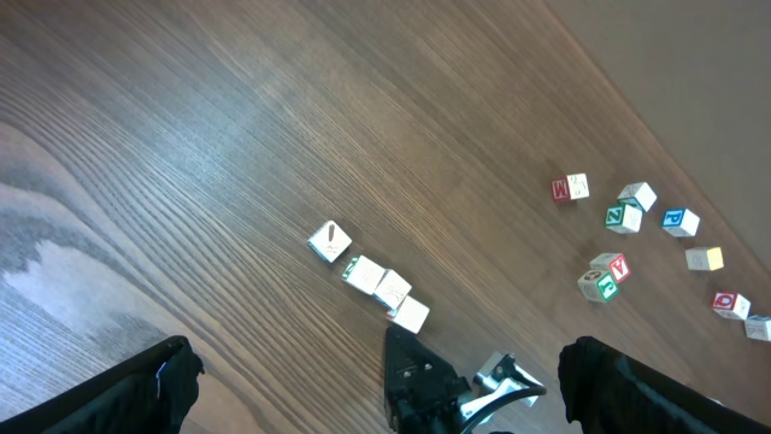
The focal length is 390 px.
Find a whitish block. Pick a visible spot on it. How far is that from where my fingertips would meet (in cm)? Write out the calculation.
Where the fingertips would meet: pixel (382, 356), depth ~ 9.5 cm
Whitish block: pixel (639, 197), depth ~ 51.7 cm
Ahead = object depth - fingertip depth = 51.7 - 9.5 = 42.2 cm
Right of the fingertips ~ 33.8 cm
Down from the fingertips ~ -6.2 cm
Straight-line distance = sqrt(ahead**2 + right**2 + down**2) = sqrt(42.2**2 + 33.8**2 + (-6.2)**2) = 54.4 cm
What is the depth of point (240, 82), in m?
0.397
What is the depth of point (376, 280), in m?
0.394
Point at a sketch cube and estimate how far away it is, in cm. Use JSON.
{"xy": [611, 261], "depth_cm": 49.8}
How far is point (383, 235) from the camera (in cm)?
43.1
